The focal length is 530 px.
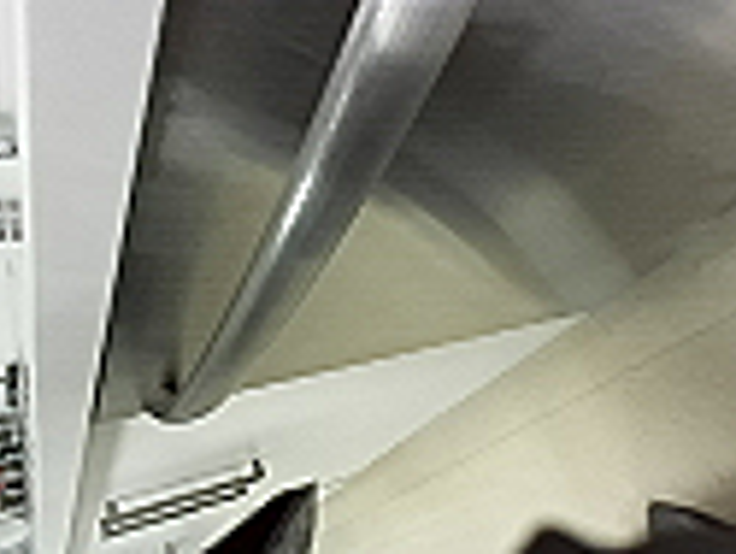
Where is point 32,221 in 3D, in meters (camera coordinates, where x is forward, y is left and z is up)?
(0.211, 0.128, 0.021)

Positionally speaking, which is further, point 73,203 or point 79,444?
point 79,444

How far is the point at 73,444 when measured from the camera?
18.00 inches

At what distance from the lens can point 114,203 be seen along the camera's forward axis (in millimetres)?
223

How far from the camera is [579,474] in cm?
99.5

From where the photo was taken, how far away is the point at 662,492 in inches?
33.45

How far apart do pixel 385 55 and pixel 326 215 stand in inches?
2.54

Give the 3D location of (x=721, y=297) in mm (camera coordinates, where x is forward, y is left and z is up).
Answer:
(766, -530, -31)

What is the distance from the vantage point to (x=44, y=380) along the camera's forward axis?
0.327m

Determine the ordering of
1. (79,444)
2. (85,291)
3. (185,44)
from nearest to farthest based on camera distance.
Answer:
(185,44) < (85,291) < (79,444)

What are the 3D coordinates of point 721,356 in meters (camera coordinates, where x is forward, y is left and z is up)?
(0.773, -0.534, -0.121)

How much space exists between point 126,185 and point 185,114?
0.039m

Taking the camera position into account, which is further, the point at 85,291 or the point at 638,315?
the point at 638,315

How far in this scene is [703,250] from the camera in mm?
778

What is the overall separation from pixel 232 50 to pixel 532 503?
1.139 meters

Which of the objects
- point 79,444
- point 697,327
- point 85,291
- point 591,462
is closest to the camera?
point 85,291

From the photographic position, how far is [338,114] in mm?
164

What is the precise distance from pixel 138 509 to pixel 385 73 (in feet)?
2.757

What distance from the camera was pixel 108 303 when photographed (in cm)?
28.8

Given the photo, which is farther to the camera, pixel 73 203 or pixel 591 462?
pixel 591 462

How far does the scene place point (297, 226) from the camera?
0.660ft

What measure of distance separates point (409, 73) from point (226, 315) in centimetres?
15.3

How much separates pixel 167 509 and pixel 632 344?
2.663 ft
